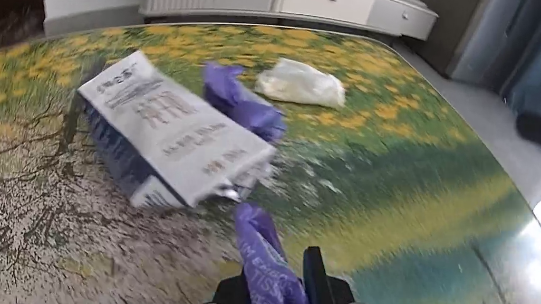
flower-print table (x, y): (406, 191)
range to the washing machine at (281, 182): Can't see any washing machine
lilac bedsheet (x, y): Can't see any lilac bedsheet
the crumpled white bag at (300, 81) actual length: 7.5 centimeters
